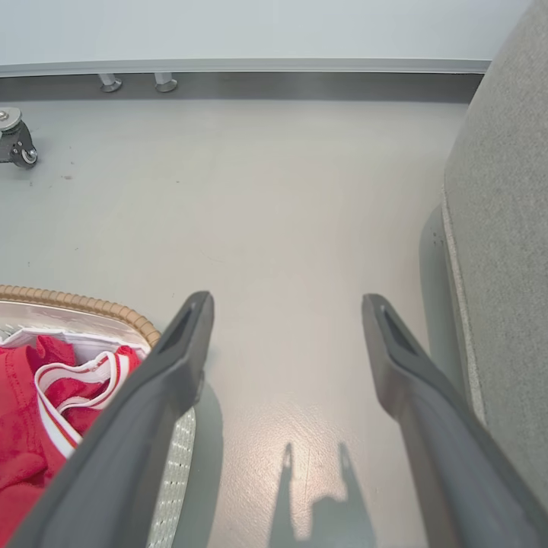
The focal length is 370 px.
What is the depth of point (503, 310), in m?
0.222
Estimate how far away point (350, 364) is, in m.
0.386
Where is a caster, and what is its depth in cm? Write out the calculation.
Position in the image: (14, 149)
Edge pixels: (14, 162), (21, 121)
Size in the image = sqrt((21 - 14)**2 + (162 - 121)**2) = 42 px
Actual size ~ 6.1 cm
Depth = focal length * actual size / size in the image = 370 * 6.1 / 42 = 53.7 cm
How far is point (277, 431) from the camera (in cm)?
35.9
